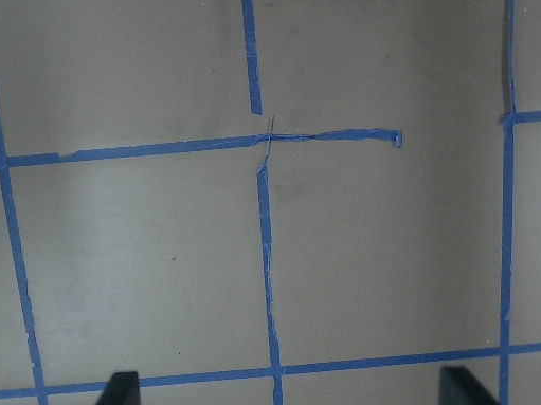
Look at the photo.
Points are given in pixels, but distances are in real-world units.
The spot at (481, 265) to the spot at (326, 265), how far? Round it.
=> about 15 cm
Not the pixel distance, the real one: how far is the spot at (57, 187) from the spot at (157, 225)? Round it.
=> about 10 cm
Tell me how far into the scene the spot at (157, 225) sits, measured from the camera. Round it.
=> about 47 cm
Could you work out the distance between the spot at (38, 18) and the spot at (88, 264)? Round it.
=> about 23 cm
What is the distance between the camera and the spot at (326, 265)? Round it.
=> about 48 cm
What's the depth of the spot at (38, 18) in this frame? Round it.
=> about 43 cm
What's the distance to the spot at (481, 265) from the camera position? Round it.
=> about 49 cm
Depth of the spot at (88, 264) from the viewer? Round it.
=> about 47 cm
